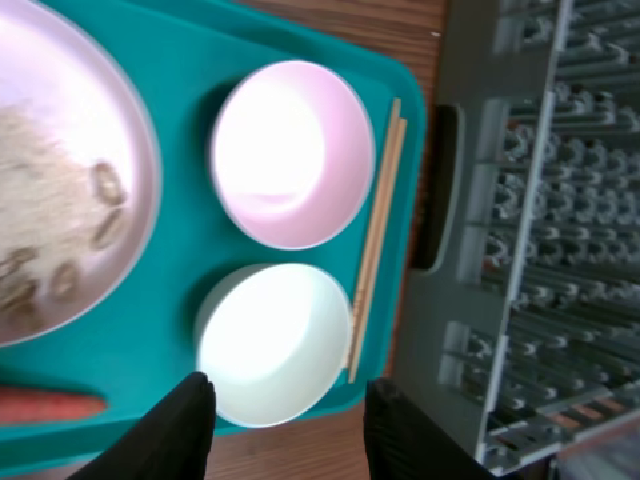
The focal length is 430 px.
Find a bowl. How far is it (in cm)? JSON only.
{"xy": [294, 140], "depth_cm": 31.6}
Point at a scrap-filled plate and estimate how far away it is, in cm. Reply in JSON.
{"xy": [12, 171], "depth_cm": 23.3}
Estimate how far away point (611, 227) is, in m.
0.548
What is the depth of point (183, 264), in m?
0.304
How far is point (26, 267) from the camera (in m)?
0.244
